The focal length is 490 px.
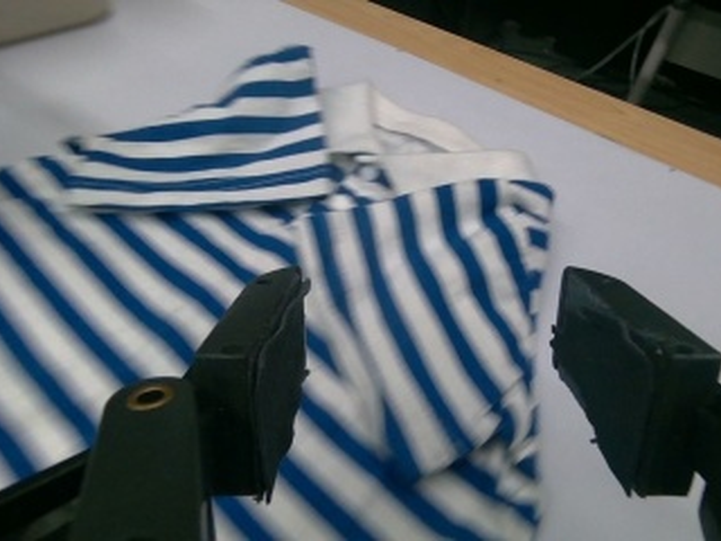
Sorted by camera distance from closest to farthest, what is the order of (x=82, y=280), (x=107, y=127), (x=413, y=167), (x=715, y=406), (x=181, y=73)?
(x=715, y=406)
(x=82, y=280)
(x=413, y=167)
(x=107, y=127)
(x=181, y=73)

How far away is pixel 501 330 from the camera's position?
18.7 centimetres

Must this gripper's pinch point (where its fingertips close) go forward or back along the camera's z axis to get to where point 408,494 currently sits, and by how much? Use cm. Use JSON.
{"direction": "forward", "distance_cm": 3.9}

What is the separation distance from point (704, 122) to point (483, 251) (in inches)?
70.05

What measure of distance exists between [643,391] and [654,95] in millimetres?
1823

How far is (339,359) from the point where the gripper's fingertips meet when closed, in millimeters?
79

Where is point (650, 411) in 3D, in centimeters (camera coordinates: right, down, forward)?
(4.1, 2.0, 6.7)

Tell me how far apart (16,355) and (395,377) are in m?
0.13

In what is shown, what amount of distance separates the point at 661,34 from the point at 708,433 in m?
1.59

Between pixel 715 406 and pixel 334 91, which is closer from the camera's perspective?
pixel 715 406

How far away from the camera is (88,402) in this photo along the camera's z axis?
168 mm

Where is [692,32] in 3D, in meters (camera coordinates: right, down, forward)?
(0.899, -0.644, 1.263)

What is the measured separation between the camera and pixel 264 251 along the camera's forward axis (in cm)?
21.4

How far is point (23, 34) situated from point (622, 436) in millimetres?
405

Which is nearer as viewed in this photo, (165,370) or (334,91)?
(165,370)

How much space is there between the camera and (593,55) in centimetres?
154.9

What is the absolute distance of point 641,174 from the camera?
0.27 metres

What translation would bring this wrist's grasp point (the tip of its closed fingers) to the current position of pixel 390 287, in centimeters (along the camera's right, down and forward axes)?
(-0.3, 0.0, 8.8)

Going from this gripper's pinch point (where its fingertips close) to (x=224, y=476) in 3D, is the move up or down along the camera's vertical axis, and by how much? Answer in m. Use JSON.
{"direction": "down", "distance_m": 0.023}

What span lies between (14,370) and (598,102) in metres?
0.39

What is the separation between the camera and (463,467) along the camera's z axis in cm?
15.7

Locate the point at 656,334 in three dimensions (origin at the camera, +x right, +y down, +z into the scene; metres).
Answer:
(0.044, 0.010, 0.071)

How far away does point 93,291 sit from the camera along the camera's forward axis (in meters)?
0.20

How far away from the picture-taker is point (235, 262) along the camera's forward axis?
0.689 feet

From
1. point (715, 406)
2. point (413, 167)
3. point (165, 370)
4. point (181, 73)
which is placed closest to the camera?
point (715, 406)

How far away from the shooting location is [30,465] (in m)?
0.15

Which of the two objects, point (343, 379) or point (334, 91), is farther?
point (334, 91)
